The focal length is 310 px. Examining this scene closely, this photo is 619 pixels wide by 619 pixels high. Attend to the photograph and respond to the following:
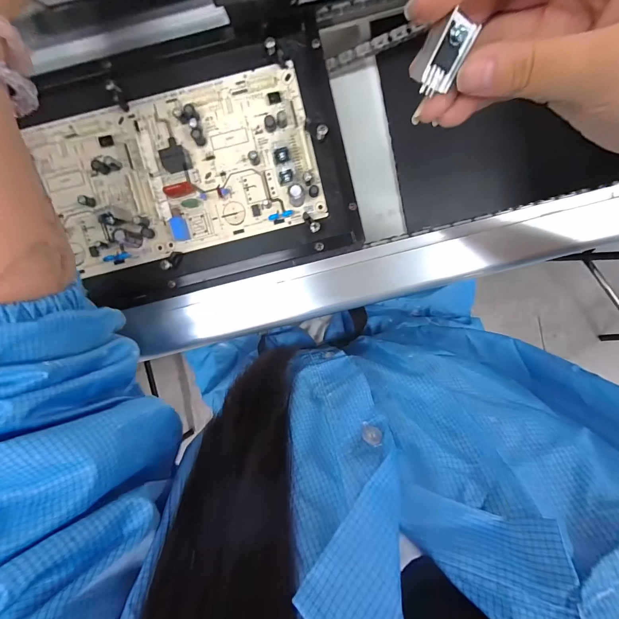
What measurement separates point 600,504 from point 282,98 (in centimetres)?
33.6

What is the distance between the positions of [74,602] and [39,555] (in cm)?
2.4

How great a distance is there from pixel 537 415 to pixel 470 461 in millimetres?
57

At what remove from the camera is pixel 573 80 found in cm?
12.0

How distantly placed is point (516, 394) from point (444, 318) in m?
0.249

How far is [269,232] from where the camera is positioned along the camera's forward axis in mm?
274

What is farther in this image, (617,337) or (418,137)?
(617,337)

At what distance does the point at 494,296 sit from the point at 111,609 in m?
1.209

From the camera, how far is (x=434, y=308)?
1.531ft

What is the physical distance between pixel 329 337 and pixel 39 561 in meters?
0.323

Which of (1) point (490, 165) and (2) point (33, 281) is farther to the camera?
(1) point (490, 165)

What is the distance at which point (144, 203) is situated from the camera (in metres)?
0.267

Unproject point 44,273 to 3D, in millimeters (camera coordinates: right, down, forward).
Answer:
(-144, -20, 169)

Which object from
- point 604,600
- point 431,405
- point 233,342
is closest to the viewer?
point 604,600

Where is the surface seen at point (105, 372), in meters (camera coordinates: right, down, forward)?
(-0.127, 0.040, 0.194)

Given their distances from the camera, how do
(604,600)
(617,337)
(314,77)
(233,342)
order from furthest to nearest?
(617,337)
(233,342)
(314,77)
(604,600)

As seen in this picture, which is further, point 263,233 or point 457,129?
point 457,129

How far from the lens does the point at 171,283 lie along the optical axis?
26.6 centimetres

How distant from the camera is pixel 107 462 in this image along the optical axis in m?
0.159

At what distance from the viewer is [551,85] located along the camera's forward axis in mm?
124

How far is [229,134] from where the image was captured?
264 millimetres

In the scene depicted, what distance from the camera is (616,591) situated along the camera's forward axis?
123 mm

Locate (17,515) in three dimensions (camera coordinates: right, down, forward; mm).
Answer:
(-130, 92, 138)
